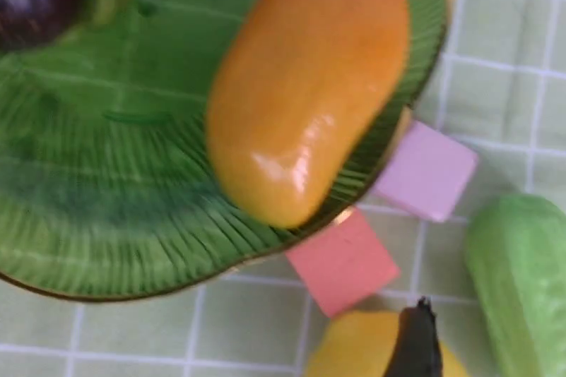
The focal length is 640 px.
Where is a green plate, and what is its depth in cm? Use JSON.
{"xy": [54, 190], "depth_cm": 27.9}
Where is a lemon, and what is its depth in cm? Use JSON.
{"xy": [352, 354], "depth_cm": 25.4}
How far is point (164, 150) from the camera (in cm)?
29.3
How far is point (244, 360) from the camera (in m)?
0.301
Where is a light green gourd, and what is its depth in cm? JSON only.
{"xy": [526, 252], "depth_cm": 27.0}
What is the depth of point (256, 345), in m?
0.302
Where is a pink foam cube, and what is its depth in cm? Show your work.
Location: (422, 183)
Endpoints: (406, 210), (448, 136)
Size in the image = √((448 - 406)² + (210 - 136)²) = 85 px
True size ≈ 3.6 cm
Distance from the camera = focal length · true size / size in the image = 640 · 3.6 / 85 = 27.1 cm
